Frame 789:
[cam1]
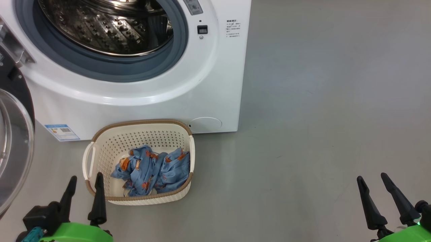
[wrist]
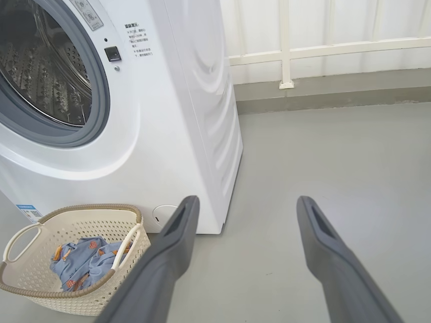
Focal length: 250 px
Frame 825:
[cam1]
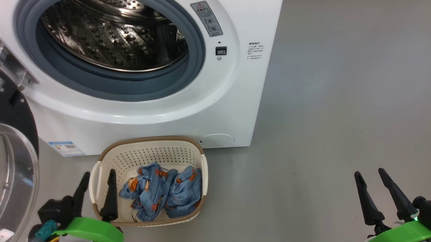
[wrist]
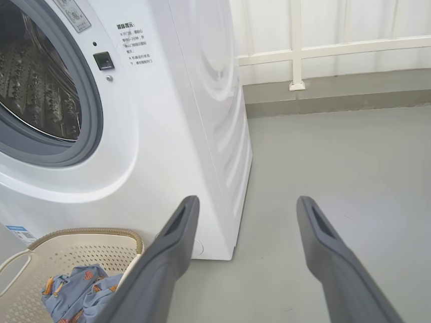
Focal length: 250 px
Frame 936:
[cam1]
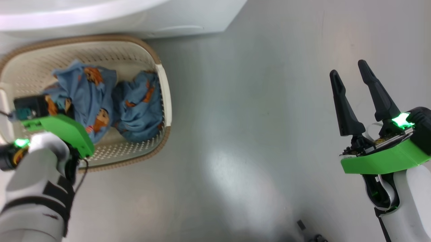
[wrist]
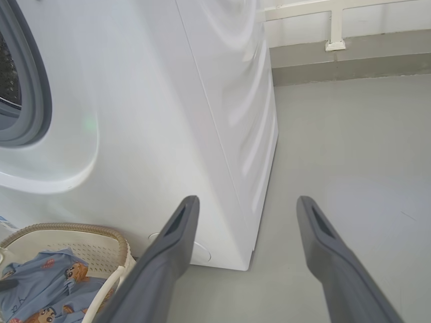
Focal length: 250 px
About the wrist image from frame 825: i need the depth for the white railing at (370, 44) Roughly 89.8 cm
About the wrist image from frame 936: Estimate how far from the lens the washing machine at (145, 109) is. Roughly 22.0 cm
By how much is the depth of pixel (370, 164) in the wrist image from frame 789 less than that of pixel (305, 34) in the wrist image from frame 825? 26.1 cm
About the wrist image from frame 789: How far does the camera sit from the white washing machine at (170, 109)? Roughly 41.8 cm
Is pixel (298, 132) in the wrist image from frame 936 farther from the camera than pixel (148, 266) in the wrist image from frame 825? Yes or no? Yes
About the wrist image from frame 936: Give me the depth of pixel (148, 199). Roughly 31.8 cm
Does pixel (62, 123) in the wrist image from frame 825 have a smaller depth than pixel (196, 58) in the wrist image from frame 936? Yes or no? No
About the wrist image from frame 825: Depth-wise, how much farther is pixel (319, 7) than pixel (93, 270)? Roughly 38.0 cm
